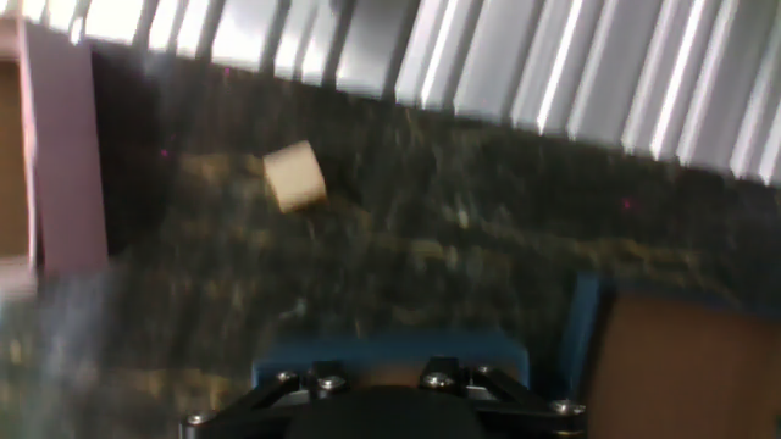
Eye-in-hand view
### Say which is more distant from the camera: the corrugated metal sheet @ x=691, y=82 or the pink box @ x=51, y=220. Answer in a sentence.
It's the corrugated metal sheet.

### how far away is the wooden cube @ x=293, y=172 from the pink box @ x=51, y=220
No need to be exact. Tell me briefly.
Best guess: 5 inches.

